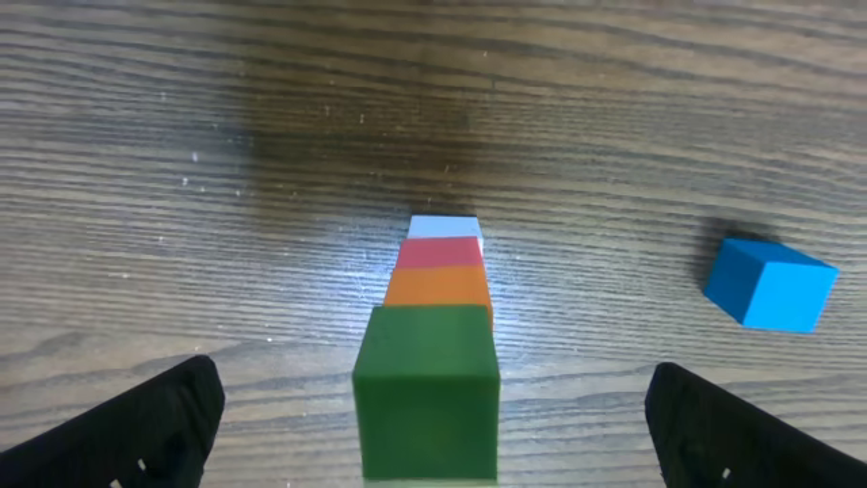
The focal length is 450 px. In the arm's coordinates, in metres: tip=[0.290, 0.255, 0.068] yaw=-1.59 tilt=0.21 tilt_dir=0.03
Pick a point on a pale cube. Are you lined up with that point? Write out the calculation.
Pale cube: at (446, 225)
Spot straight below the gripper: (432, 385)
Gap right in the picture ~ 0.004 m
Gap up in the picture ~ 0.019 m
Picture right, in the arm's axes = (cos(yaw), sin(yaw)) = (cos(-1.59), sin(-1.59)) = (-0.019, -1.000)
Picture up, in the arm's axes = (-sin(yaw), cos(yaw)) = (1.000, -0.019)
Move = gap right * picture right + gap up * picture up = 0.004 * (-0.019, -1.000) + 0.019 * (1.000, -0.019) = (0.019, -0.004) m
New position = tip + move = (0.290, 0.255) + (0.019, -0.004) = (0.309, 0.251) m
Length of the move = sqrt(0.019**2 + (-0.004)**2) = 0.019 m
Lined up (within 0.02 m)? 0.019 < 0.02, so yes
